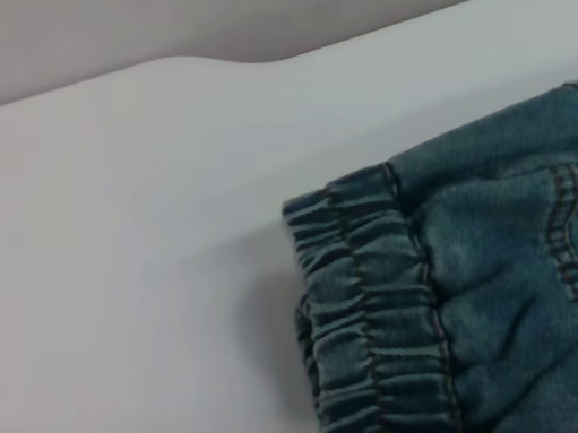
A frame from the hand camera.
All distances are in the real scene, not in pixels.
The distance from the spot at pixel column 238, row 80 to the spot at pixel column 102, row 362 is 13 centimetres.
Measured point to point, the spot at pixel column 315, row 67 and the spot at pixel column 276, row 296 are 11 centimetres apart.
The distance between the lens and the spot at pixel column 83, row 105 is 30 centimetres.
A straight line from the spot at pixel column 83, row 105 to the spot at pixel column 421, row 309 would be 17 centimetres long.
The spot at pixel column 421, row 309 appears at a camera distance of 23 centimetres.
